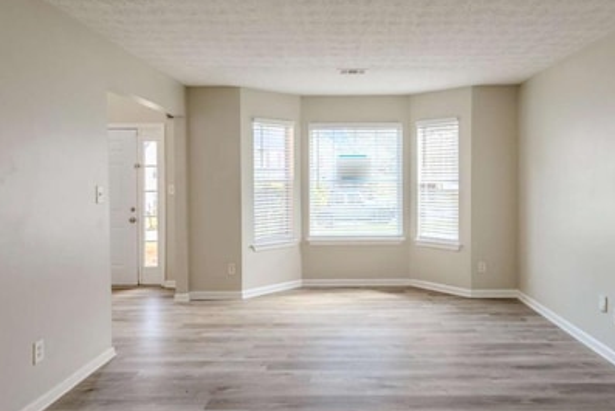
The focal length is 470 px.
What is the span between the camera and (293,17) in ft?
9.93

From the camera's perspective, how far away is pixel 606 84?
3.30 meters

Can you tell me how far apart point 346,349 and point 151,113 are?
4.03 meters

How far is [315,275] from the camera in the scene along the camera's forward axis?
6.05 m

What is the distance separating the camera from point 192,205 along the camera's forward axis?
17.8ft

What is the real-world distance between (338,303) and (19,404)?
3.07 m

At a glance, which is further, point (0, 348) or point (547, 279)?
point (547, 279)

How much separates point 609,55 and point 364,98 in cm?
297

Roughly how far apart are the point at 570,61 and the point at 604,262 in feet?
5.63

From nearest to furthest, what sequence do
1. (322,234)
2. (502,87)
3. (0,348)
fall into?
1. (0,348)
2. (502,87)
3. (322,234)

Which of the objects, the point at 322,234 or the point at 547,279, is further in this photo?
the point at 322,234

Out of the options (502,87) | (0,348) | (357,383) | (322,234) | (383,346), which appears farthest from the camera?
(322,234)

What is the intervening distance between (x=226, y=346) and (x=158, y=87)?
8.10 ft

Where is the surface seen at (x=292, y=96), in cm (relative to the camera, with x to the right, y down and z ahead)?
(-17, -134, 582)

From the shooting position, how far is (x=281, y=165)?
19.1 feet

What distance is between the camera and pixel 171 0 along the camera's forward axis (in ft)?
9.28

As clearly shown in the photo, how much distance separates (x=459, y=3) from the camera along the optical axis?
2.74m

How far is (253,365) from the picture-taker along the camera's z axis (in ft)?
11.5

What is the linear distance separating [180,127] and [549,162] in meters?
3.87

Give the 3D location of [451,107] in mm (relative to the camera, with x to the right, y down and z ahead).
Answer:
(1688, -1140, 5339)

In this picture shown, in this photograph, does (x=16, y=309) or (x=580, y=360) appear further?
(x=580, y=360)

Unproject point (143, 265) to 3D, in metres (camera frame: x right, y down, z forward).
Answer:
(-2.09, 0.77, 6.35)

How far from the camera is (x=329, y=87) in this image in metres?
5.28
